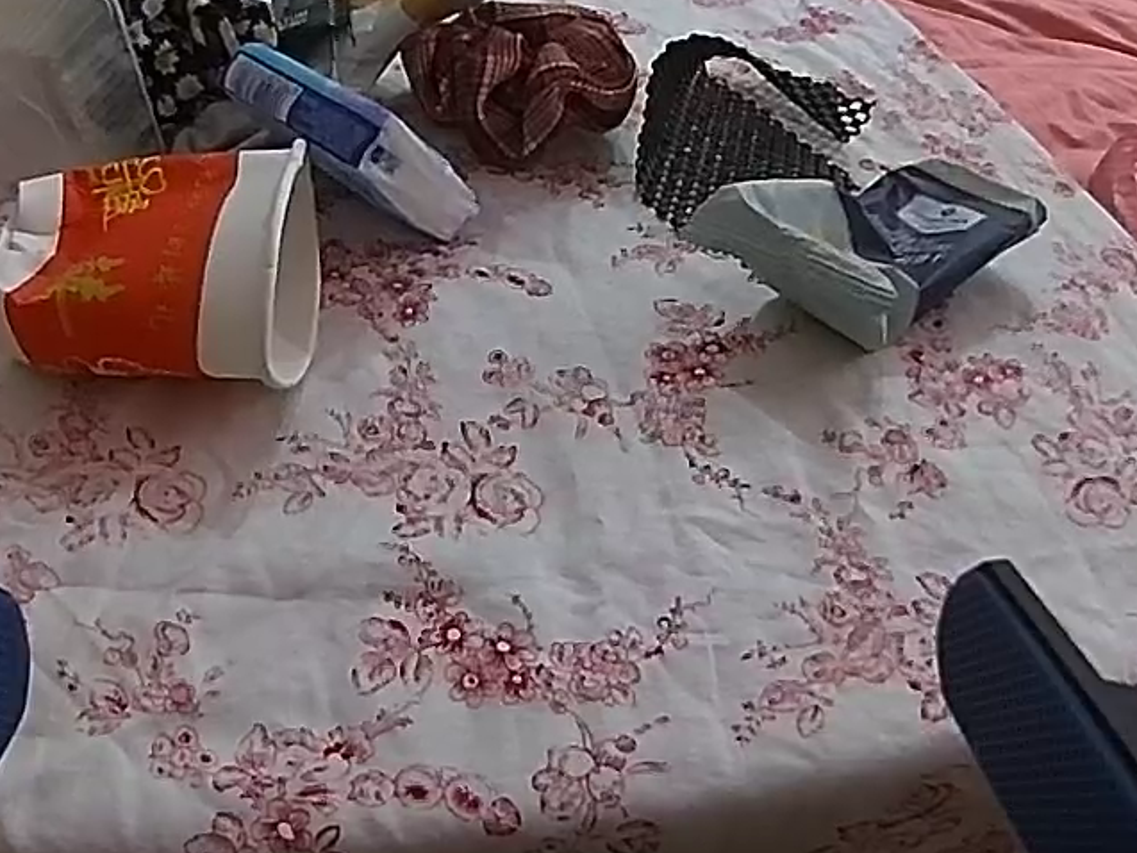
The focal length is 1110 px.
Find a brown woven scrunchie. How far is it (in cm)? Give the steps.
Location: (497, 75)
Edges: (427, 112), (621, 39)
Span in pixels = sqrt((621 - 427)**2 + (112 - 39)**2) = 207 px
Physical span ~ 7.4 cm
Depth = focal length * physical span / span in pixels = 1110 * 7.4 / 207 = 39.7 cm
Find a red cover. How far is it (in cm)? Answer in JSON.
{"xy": [1073, 27], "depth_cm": 124.6}
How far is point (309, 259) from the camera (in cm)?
30.6
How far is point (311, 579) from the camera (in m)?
0.23
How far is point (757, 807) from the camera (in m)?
0.19
